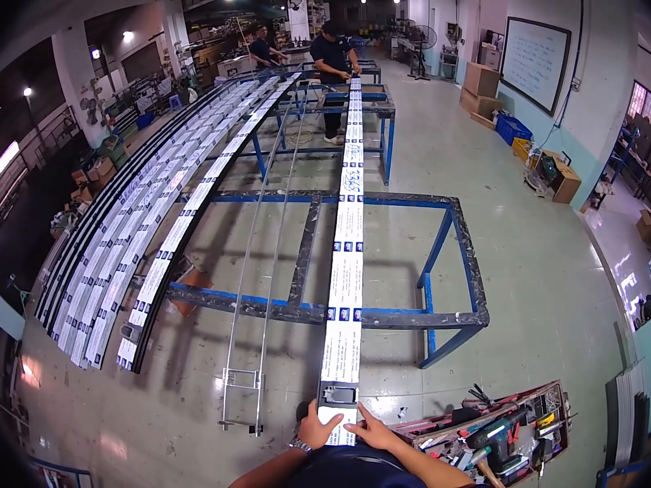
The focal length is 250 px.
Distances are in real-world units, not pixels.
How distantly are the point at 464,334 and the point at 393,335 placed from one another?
0.673 metres

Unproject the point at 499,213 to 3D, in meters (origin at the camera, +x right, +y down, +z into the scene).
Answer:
(1.601, -0.269, 1.879)

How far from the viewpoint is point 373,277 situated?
1732 mm

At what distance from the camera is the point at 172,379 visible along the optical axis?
1.295 m

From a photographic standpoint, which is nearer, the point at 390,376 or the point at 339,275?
the point at 339,275

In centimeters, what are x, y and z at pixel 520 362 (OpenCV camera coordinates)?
(124.8, 79.3, 111.2)

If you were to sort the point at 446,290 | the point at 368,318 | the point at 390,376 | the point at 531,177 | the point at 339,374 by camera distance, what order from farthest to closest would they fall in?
the point at 531,177
the point at 446,290
the point at 390,376
the point at 368,318
the point at 339,374

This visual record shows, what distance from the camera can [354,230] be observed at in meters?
0.897

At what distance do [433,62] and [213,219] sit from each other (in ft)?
20.590

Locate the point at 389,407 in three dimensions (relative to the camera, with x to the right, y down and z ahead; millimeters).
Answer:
(351, 929, 1160)

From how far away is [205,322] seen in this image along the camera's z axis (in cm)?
158.4

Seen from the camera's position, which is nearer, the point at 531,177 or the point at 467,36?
the point at 531,177

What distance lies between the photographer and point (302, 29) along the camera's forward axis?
13.062 feet

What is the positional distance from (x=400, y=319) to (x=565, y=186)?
2857 mm

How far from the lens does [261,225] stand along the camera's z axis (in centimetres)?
212.8

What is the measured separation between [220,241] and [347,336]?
171.6cm

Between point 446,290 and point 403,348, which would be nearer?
point 403,348

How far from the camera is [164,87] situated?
13.583 feet

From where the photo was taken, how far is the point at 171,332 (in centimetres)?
148.9

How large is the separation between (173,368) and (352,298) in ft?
4.996

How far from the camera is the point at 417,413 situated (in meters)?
1.096

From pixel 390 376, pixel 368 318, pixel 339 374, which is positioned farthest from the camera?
pixel 390 376

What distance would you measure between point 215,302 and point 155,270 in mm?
318
